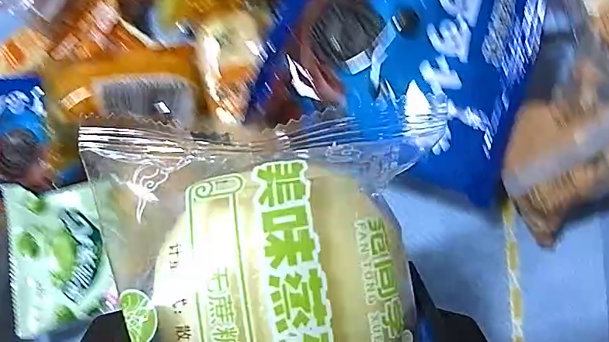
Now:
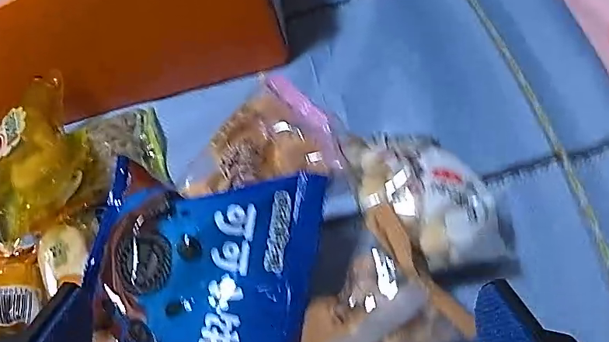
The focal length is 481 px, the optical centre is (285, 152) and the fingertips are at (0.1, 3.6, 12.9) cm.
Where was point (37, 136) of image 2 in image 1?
out of view
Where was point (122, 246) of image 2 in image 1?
[322, 17]
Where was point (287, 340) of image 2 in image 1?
[494, 147]
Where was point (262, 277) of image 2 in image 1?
[481, 67]
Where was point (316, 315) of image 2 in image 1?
[536, 118]
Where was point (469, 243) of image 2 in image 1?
out of view
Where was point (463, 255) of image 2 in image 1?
out of view
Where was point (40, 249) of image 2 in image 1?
[197, 41]
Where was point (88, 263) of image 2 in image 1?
[263, 49]
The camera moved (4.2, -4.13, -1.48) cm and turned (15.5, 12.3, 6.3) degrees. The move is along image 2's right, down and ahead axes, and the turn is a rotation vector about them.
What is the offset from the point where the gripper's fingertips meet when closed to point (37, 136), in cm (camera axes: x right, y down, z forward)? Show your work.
In image 1: out of view, so can't triangulate
Depth by eye ≈ 23.8 cm
Right of the camera ≈ -13.6 cm
Down from the camera ≈ -0.9 cm
Offset = (right, down, depth) − fingertips = (-13.6, -0.9, 23.8) − (0.1, 3.6, 12.9) = (-13.7, -4.5, 10.9) cm
Between the fingers? no
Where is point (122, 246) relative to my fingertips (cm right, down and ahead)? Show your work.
In image 1: (322, 17)
Lens distortion: too large to triangulate
Depth by eye ≈ 20.7 cm
Right of the camera ≈ -7.4 cm
Down from the camera ≈ 4.3 cm
Offset = (right, down, depth) − fingertips = (-7.4, 4.3, 20.7) − (0.1, 3.6, 12.9) = (-7.5, 0.7, 7.8) cm
Between the fingers? no
